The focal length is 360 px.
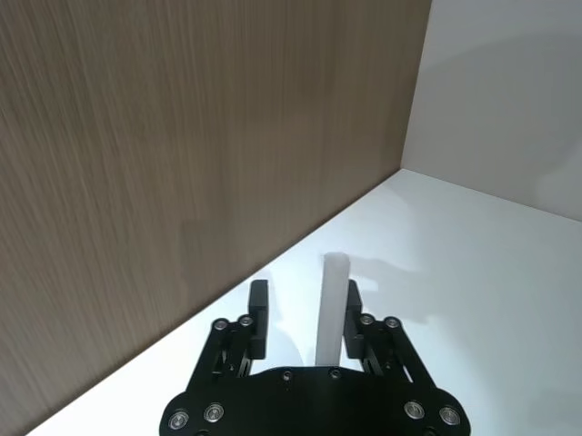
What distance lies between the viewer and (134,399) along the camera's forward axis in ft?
1.00

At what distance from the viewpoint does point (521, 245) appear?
0.53 m

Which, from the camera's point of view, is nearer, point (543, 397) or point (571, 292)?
point (543, 397)

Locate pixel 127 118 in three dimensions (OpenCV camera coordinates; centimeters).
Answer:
(-11.6, -7.2, 25.4)

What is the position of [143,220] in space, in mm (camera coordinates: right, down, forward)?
(-122, 0, 296)

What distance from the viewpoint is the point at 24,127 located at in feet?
0.68

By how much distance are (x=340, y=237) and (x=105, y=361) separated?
1.095 ft

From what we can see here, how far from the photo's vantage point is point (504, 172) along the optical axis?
2.041ft

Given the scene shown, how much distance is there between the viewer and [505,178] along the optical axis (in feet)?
2.06

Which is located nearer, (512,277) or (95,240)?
(95,240)

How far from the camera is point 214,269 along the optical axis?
393mm

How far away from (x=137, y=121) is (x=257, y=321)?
7.11 inches

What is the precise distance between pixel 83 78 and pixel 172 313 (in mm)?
235

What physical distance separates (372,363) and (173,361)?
0.817ft

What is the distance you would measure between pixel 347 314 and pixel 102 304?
22.5cm

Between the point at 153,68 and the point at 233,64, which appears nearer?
the point at 153,68

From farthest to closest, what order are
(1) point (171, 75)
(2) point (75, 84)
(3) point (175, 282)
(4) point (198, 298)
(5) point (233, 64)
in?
(4) point (198, 298)
(3) point (175, 282)
(5) point (233, 64)
(1) point (171, 75)
(2) point (75, 84)

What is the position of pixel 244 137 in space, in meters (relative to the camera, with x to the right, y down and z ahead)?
(-0.046, -0.081, 0.354)

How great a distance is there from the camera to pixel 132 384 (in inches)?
12.47

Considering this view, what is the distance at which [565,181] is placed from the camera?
0.57 m

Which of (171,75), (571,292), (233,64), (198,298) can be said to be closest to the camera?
(171,75)

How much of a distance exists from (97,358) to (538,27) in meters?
0.69

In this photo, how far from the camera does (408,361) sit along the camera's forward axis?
0.472 feet
